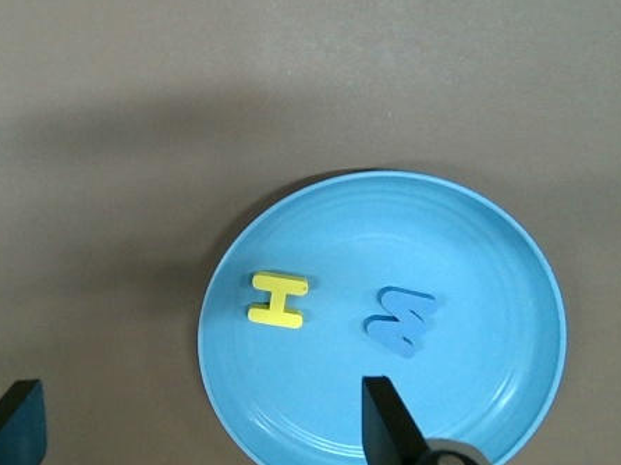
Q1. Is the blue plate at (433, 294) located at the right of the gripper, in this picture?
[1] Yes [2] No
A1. [1] Yes

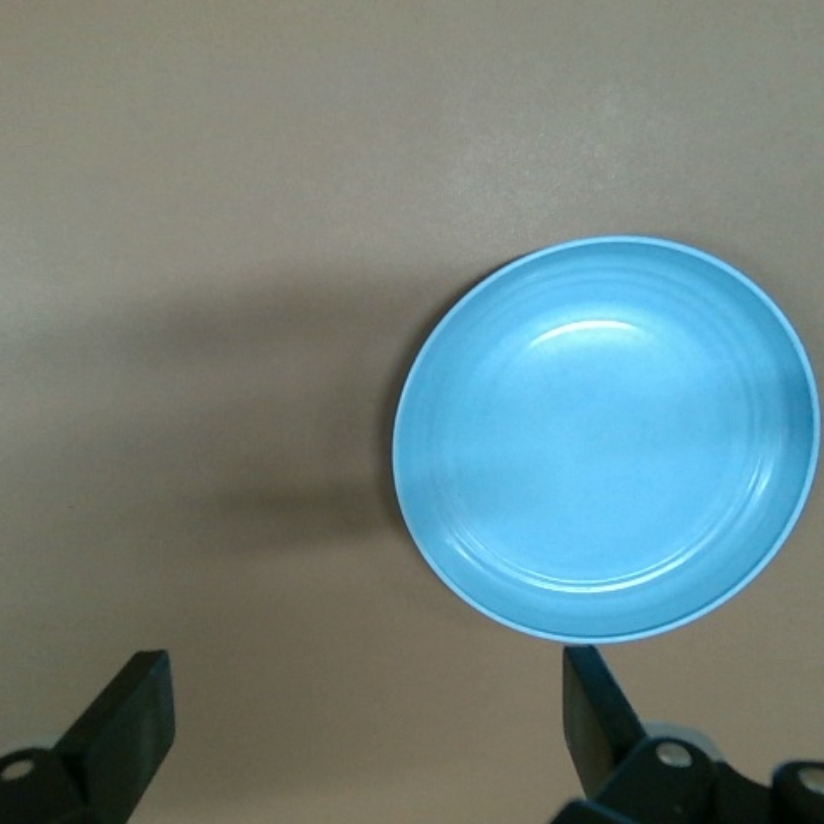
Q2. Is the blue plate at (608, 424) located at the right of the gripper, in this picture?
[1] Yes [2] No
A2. [1] Yes

